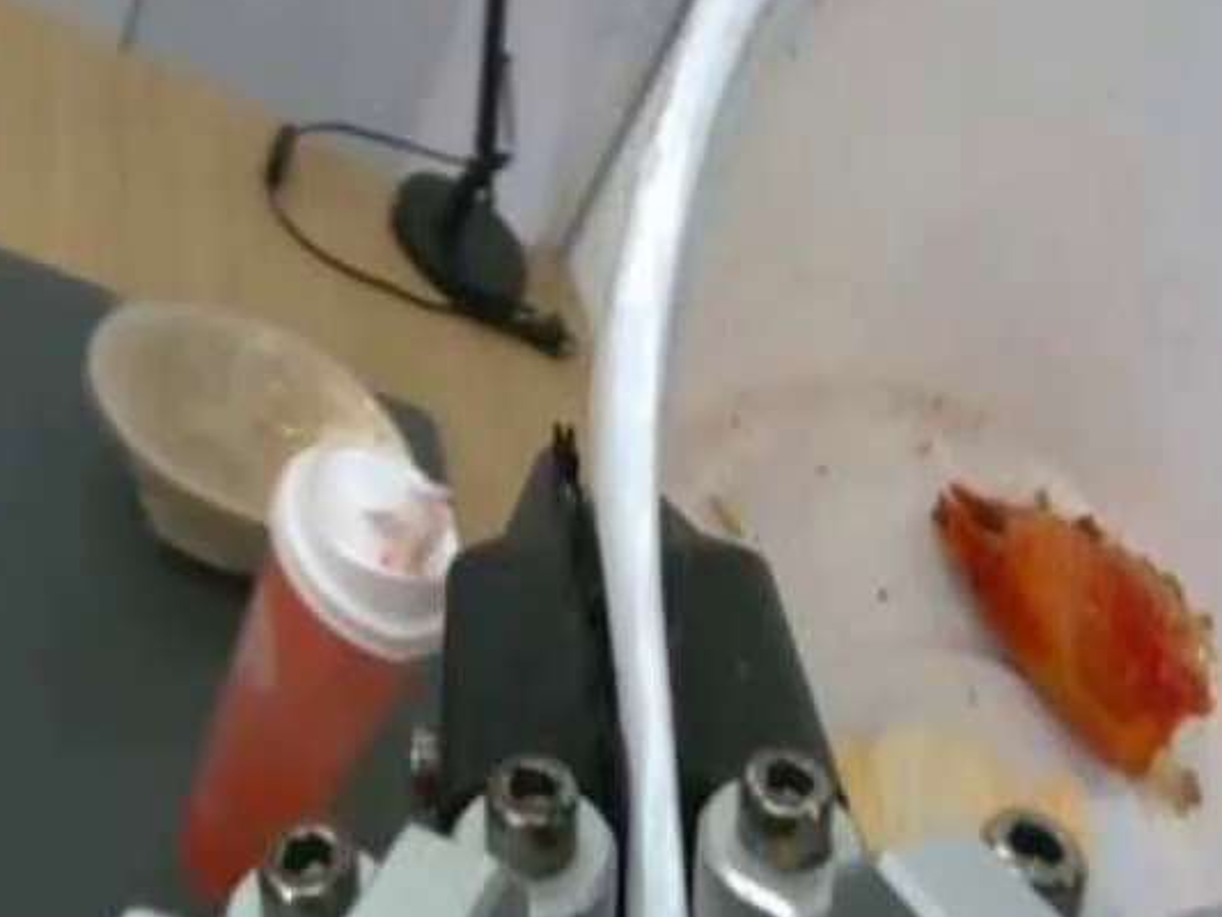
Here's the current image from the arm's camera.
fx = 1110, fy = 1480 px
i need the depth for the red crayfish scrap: It's 21.0 cm away.
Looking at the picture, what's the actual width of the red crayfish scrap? Best guess: 3.5 cm.
